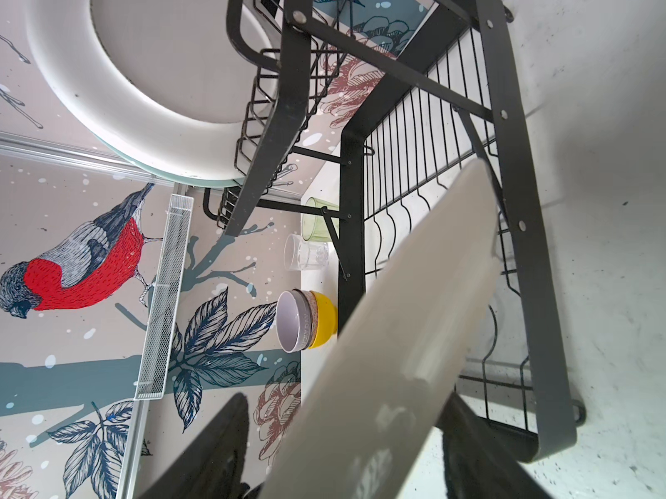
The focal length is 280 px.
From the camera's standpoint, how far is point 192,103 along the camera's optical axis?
226 millimetres

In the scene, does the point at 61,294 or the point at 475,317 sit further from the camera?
the point at 61,294

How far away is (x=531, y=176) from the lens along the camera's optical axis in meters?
0.23

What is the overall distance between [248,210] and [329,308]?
0.33 meters

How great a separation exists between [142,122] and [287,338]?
45.9cm

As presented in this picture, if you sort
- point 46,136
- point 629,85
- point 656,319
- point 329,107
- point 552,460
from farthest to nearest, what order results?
point 46,136
point 329,107
point 552,460
point 629,85
point 656,319

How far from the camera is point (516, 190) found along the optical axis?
8.63 inches

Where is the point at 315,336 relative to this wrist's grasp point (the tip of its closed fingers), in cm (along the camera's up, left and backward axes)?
(-10.8, 3.6, -45.3)

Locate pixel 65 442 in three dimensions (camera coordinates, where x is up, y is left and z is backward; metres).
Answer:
(-0.372, 0.548, -0.607)

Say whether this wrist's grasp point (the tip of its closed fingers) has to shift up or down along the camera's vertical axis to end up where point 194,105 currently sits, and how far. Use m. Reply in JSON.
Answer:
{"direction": "up", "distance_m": 0.156}

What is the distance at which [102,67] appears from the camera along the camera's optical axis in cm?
19.9

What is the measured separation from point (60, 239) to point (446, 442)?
923mm

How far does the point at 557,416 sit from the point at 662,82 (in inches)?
9.00

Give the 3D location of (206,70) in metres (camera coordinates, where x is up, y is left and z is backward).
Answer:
(0.141, 0.105, -0.238)

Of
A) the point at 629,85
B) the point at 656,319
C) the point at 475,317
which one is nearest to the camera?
the point at 475,317

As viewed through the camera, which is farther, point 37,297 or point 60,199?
point 60,199

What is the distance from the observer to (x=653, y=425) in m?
0.17

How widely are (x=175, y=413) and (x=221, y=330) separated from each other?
19.9cm

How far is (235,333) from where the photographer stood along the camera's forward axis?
799mm

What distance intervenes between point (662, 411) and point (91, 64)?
0.44 metres

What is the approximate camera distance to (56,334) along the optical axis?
2.130 feet

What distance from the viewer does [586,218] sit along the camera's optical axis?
0.714ft

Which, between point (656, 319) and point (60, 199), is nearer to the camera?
point (656, 319)

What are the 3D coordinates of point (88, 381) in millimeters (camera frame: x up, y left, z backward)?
(-272, 539, -646)

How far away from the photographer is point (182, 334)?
2.454 ft

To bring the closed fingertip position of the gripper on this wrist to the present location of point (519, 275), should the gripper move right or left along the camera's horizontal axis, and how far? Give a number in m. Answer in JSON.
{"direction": "right", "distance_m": 0.132}

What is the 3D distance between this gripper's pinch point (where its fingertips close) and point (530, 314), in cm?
16.9
